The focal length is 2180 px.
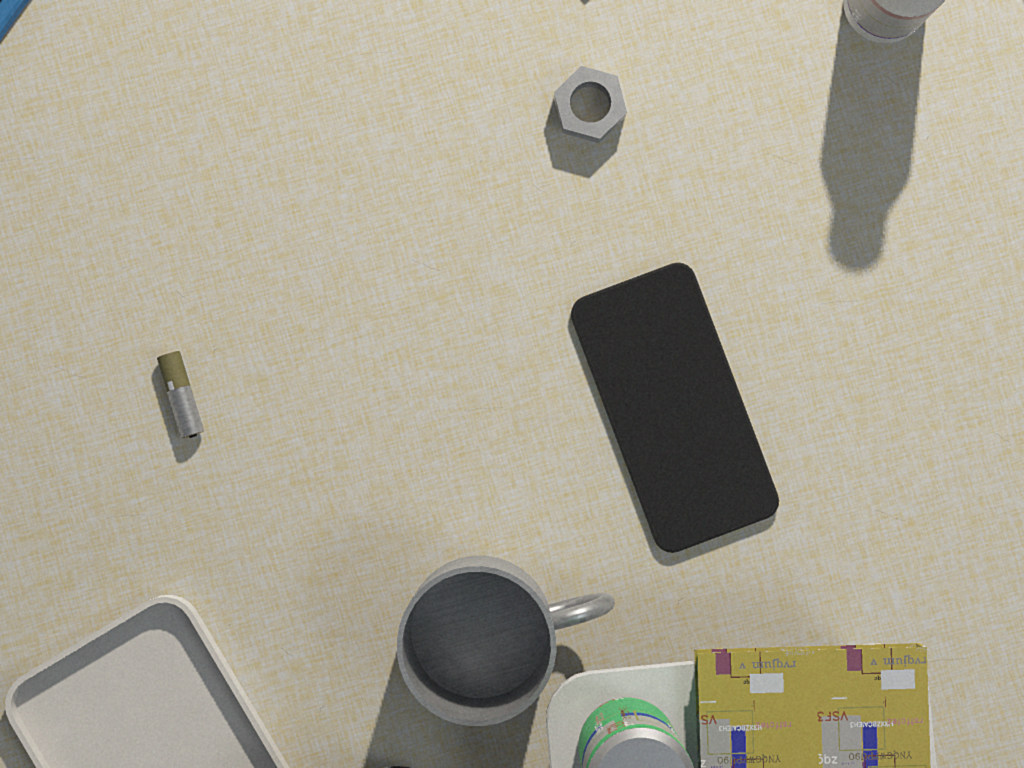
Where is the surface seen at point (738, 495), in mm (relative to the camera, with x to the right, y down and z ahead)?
(133, 66, 1284)

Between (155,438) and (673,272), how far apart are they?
1.057 feet

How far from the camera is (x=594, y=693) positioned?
1.181 metres

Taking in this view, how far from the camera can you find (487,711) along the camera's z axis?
3.998 ft

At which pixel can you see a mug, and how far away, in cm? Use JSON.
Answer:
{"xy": [484, 639], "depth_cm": 128.6}

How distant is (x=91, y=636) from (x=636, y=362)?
35.7 cm

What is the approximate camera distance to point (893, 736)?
115.8 centimetres

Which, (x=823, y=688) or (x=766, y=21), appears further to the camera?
(x=766, y=21)

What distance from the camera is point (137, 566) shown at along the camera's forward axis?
1291mm

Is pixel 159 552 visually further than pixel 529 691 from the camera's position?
Yes

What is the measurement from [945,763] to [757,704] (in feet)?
0.618

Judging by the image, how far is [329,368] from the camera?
4.245ft

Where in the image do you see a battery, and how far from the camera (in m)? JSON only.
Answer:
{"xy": [180, 394], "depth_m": 1.279}

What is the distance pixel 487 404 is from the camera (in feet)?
4.243

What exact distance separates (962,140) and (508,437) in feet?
1.059

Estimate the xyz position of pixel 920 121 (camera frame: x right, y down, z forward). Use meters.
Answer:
(0.243, -0.156, 1.297)

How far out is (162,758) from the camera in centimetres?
128.5

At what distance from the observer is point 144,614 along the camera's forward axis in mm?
1287

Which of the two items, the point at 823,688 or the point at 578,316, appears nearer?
the point at 823,688
